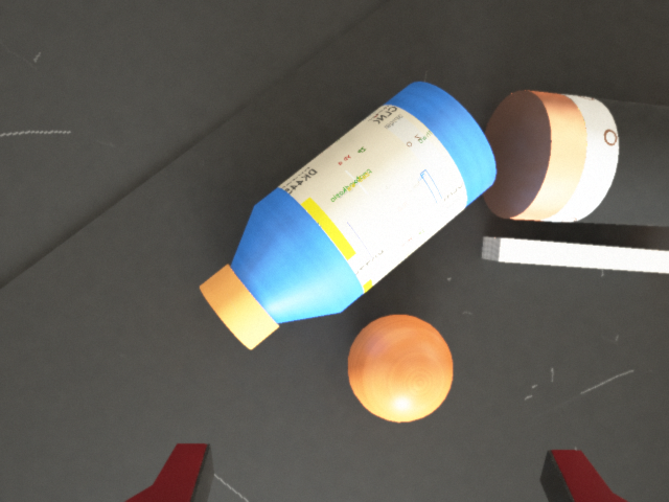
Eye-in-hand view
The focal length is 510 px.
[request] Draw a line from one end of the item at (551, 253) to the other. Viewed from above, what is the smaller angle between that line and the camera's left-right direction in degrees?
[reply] 5
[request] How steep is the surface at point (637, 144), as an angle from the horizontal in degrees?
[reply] 9
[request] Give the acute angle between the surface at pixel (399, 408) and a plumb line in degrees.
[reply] 54
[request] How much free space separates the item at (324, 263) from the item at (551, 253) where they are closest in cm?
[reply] 3
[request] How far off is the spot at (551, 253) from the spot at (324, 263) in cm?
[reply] 12
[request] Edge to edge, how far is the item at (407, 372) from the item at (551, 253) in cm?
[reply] 4
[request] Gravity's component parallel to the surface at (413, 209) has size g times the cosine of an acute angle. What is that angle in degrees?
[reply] 72
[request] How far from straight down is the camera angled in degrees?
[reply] 14
